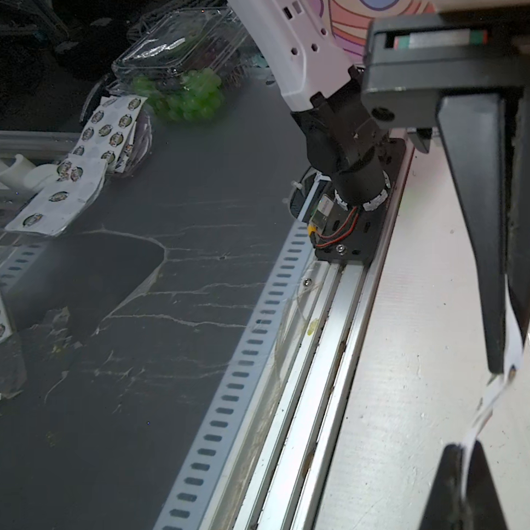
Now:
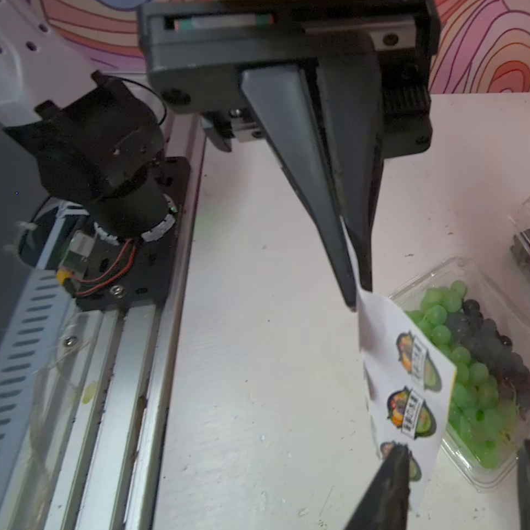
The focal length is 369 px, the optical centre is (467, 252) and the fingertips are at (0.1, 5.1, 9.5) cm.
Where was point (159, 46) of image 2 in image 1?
[376, 67]
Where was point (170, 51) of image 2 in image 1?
[383, 72]
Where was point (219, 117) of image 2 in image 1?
[422, 129]
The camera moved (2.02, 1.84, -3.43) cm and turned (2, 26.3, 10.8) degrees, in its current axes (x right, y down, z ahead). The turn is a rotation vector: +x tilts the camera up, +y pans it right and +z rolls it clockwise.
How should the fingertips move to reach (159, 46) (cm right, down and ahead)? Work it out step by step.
In image 1: (376, 67)
Lens distortion: small, but non-square pixels can throw off triangulation
Estimated depth ~ 12.1 cm
Right of the camera ~ -10.1 cm
Down from the camera ~ -6.3 cm
From the fingertips = (right, down, depth) - fingertips = (-10.1, -6.3, 12.1) - (0.1, 5.1, 9.5) = (-10.2, -11.4, 2.6) cm
Between the fingers? no
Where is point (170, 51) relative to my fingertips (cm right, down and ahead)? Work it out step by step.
In image 1: (383, 72)
Lens distortion: small, but non-square pixels can throw off triangulation
Estimated depth ~ 12.1 cm
Right of the camera ~ -9.8 cm
Down from the camera ~ -6.2 cm
From the fingertips = (right, down, depth) - fingertips = (-9.8, -6.2, 12.1) - (0.1, 5.1, 9.5) = (-9.9, -11.3, 2.6) cm
Between the fingers? no
